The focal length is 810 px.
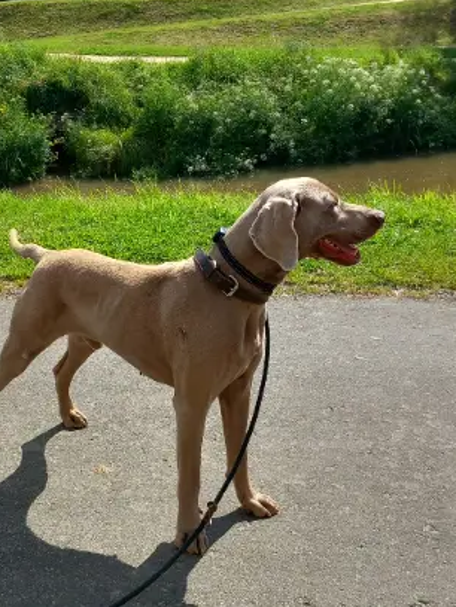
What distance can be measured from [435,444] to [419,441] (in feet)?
0.29

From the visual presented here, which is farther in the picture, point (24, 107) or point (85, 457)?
point (24, 107)

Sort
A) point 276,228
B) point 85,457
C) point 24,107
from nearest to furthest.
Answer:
1. point 276,228
2. point 85,457
3. point 24,107

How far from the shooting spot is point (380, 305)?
6.50 meters

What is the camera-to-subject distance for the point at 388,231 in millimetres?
8085

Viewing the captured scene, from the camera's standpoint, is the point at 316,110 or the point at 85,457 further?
the point at 316,110

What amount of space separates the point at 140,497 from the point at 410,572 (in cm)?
136

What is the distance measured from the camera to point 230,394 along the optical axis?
3820 millimetres

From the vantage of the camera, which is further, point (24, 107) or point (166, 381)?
point (24, 107)

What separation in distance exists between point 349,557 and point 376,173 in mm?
13481

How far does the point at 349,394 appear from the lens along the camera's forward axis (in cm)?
512

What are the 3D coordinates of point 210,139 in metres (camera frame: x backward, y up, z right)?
(-17.05, 3.47, -0.37)

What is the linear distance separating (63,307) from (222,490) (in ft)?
4.02

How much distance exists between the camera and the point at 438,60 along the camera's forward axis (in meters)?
19.4

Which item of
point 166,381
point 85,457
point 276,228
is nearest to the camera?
point 276,228

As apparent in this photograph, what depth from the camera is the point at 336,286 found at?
688 cm

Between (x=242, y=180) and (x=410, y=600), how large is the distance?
43.8 ft

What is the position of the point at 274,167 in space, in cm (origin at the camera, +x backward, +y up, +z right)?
(-1717, 288, 99)

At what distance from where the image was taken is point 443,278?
6910 millimetres

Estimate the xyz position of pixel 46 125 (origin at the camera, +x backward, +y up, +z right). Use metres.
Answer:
(-16.73, 3.71, -3.77)

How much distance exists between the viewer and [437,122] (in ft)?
59.2

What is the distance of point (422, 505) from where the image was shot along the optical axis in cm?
400

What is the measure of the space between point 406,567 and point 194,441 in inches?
42.1
